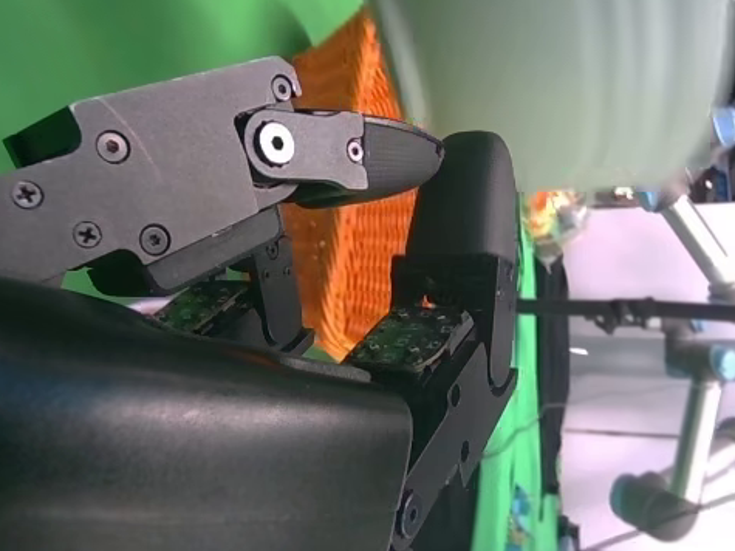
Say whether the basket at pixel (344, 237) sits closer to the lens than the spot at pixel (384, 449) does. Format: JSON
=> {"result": false}
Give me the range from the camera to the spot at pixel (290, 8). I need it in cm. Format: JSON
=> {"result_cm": 48.2}
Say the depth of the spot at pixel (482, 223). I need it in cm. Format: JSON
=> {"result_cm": 15.1}
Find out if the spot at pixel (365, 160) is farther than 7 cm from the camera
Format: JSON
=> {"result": true}
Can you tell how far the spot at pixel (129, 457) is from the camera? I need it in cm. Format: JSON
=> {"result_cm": 6.8}
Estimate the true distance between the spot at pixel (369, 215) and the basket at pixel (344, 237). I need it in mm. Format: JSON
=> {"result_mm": 187}
